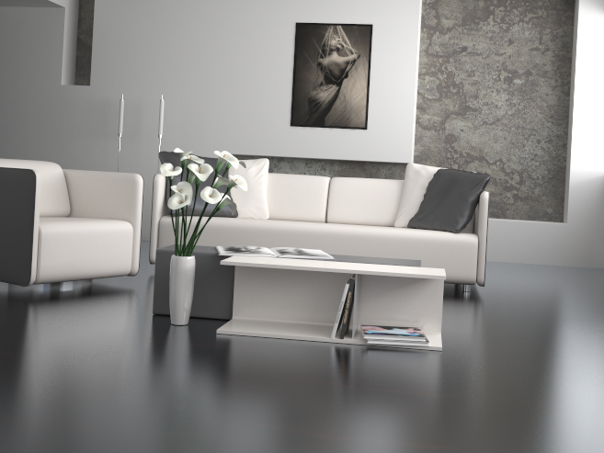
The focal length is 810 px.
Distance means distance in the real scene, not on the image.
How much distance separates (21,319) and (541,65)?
18.3 feet

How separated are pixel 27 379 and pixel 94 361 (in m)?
0.32

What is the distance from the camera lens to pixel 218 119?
7912 millimetres

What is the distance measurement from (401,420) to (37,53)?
6946 mm

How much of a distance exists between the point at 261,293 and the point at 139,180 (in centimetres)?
140

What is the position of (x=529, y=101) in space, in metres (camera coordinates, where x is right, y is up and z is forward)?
(2.17, 1.19, 7.60)

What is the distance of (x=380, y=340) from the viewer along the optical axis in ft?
11.2

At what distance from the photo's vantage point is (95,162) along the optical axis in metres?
8.18

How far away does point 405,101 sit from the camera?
7.55 meters

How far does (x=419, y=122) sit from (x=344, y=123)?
2.48ft

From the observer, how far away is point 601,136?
7.22m

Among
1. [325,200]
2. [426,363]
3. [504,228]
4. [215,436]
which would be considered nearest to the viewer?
[215,436]

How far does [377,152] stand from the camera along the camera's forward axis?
7.63m

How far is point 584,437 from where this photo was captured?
2322mm

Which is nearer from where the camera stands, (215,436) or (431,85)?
(215,436)

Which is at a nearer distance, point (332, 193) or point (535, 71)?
point (332, 193)

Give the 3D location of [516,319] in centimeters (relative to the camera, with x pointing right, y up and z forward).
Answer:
(114, -49, 430)

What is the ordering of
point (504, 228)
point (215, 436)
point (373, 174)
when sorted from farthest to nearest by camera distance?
point (373, 174), point (504, 228), point (215, 436)

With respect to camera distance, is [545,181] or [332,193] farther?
[545,181]

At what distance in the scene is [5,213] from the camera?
437cm

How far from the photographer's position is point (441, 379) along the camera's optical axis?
2.92 meters

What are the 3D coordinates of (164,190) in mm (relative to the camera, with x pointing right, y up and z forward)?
(-935, 247, 5533)

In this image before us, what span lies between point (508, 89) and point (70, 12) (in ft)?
14.7
